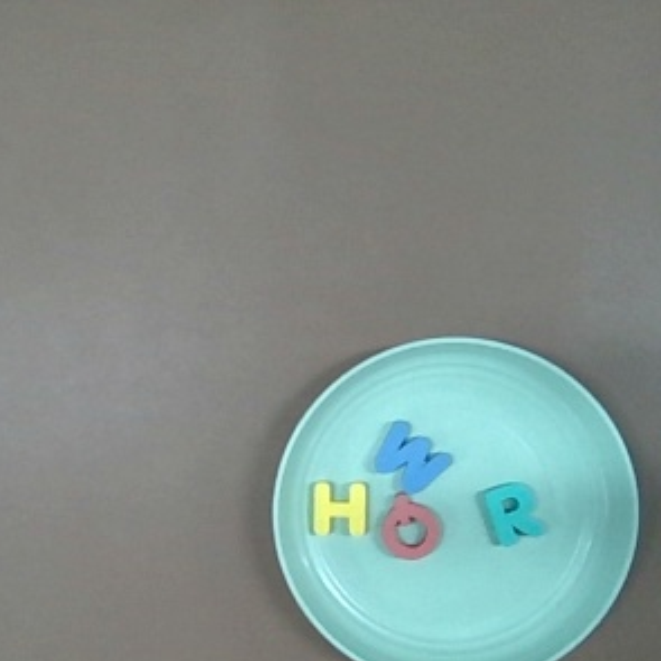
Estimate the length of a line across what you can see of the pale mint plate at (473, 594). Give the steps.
Real span ≈ 20.0 cm
Edges: (274, 513), (637, 513)
Apparent span = 637 − 274 = 363 px
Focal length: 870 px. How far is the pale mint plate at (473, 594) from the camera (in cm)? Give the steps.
Distance = focal length × real span / apparent span = 870 × 20.0 / 363 = 47.9 cm
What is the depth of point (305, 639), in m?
0.53
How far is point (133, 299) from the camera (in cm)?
53.2
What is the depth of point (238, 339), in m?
0.52
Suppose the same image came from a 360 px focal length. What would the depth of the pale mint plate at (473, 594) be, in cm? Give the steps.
Distance = focal length × real span / apparent span = 360 × 20.0 / 363 = 19.8 cm
